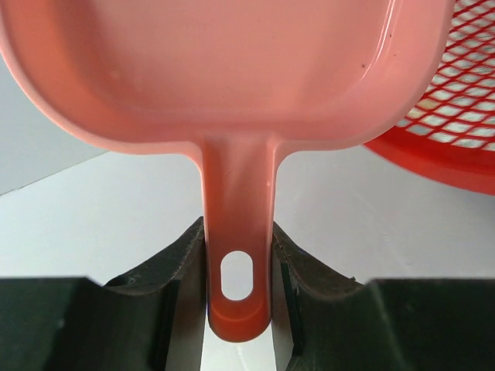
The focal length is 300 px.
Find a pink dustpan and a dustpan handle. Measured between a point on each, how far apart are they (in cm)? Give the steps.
Pink dustpan: pixel (234, 85), depth: about 11.5 cm
Dustpan handle: pixel (240, 166), depth: about 10.6 cm
Gap in the image plane: about 3.2 cm
Depth gap = 11.5 - 10.6 = 0.9 cm
Distance = sqrt(gap in the image plane^2 + depth gap^2) = sqrt(3.2^2 + 0.9^2) = 3.3 cm
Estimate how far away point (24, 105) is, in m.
0.31
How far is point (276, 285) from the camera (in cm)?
9.4
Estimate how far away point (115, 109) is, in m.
0.11
